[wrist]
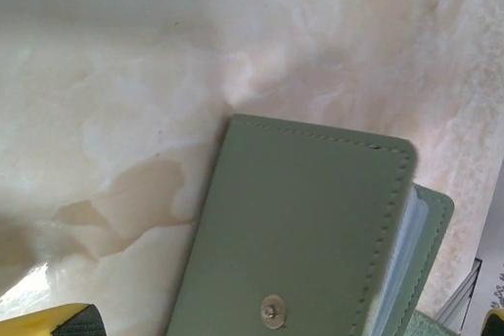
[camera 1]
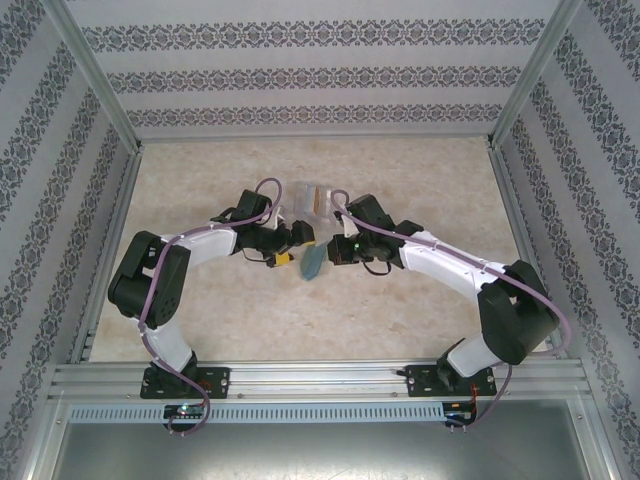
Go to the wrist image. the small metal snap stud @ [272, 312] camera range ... 11.4 centimetres
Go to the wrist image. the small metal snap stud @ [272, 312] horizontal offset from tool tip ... left: 0.5 centimetres
